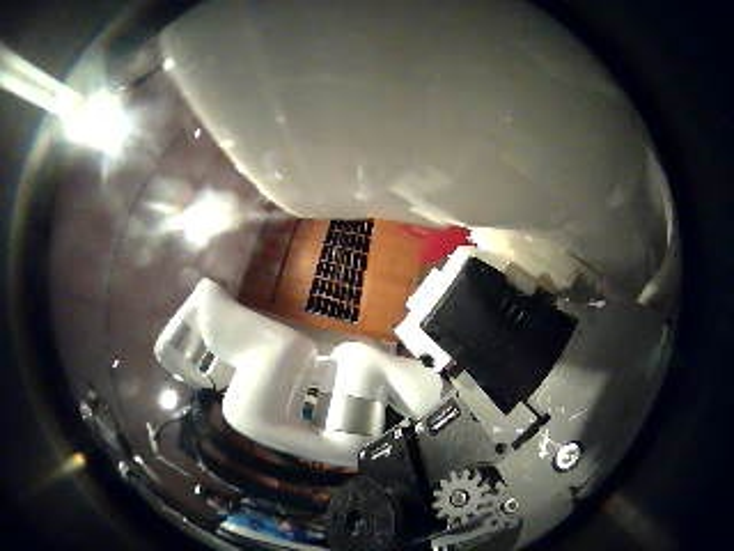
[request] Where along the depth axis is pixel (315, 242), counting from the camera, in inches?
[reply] About 109.2 in from the camera.
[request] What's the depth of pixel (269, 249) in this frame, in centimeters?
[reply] Estimated at 267.4 cm.
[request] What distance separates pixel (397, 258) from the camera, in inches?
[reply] Roughly 109.7 in.
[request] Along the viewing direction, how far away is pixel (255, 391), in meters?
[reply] Roughly 0.140 m.
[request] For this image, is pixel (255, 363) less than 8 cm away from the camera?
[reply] No
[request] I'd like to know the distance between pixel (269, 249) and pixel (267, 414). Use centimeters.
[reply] It's about 298.5 cm.
